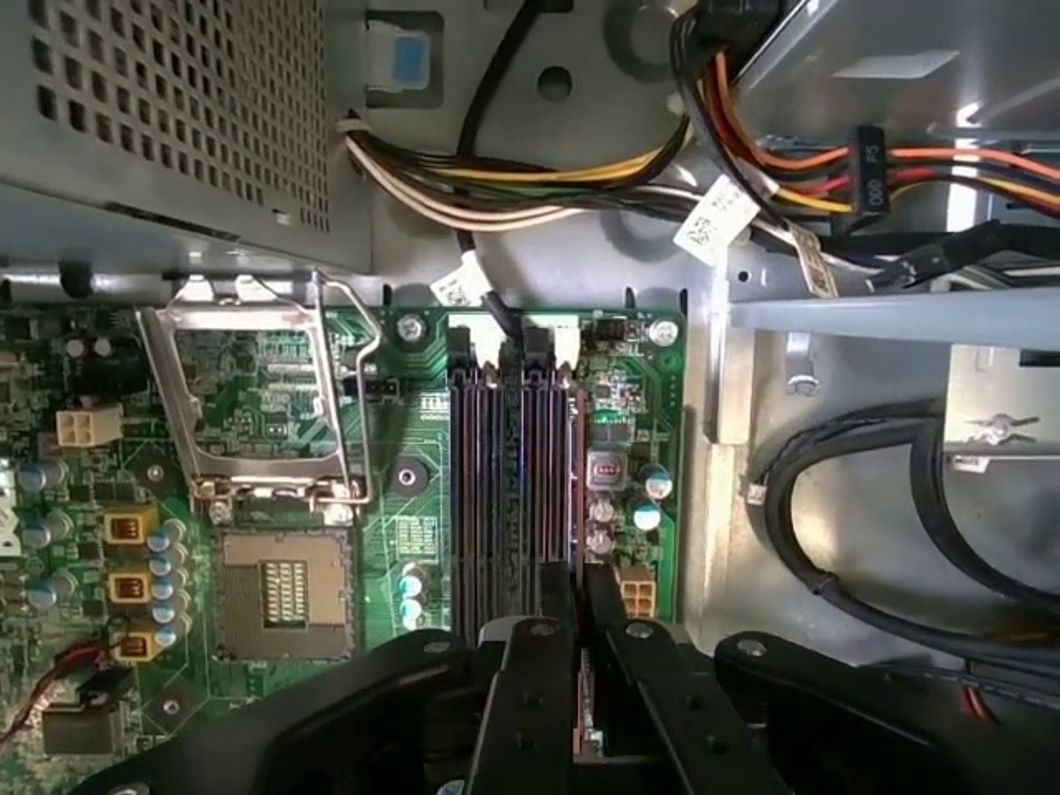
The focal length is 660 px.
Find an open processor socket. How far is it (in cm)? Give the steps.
Position in the image: (285, 580)
Edge pixels: (285, 532), (285, 658)
Size in pixels = 658 - 532 = 126 px
True size ≈ 4.0 cm
Distance = focal length × true size / size in pixels = 660 × 4.0 / 126 = 21.0 cm
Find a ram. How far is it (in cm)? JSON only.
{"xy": [575, 496], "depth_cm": 18.8}
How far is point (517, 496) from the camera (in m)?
0.188
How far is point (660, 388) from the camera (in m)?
0.191
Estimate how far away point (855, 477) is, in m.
0.211
